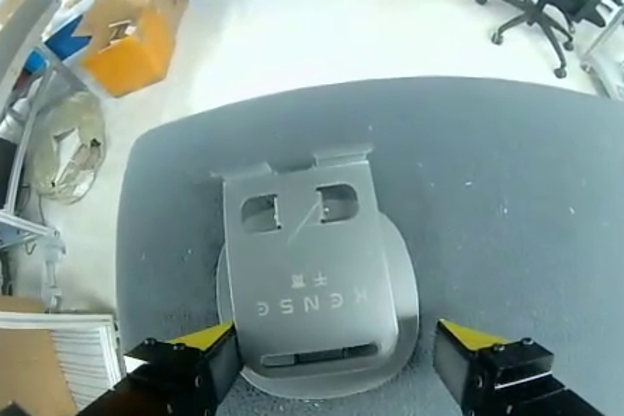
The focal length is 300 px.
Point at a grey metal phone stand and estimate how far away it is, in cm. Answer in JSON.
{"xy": [314, 277], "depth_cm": 10.6}
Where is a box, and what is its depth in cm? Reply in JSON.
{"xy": [130, 51], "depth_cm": 85.8}
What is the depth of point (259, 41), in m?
1.11
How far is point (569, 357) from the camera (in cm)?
11.3
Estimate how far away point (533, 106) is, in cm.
15.0
